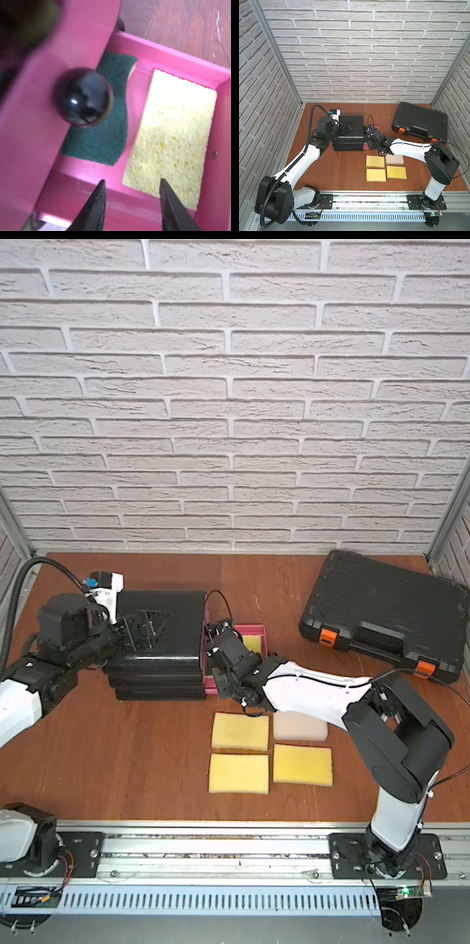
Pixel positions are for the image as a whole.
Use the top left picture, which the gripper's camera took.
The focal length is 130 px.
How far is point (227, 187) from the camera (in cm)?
10.9
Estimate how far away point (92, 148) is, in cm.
12.2
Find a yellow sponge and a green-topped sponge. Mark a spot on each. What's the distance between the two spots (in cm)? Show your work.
Yellow sponge: at (173, 128), depth ≈ 13.8 cm
Green-topped sponge: at (107, 128), depth ≈ 12.6 cm
Difference in the image plane ≈ 6.9 cm
Depth difference = 13.8 - 12.6 = 1.2 cm
Total distance = √(difference in the image plane² + depth difference²) = √(6.9² + 1.2²) = 7.0 cm
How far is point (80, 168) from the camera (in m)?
0.141
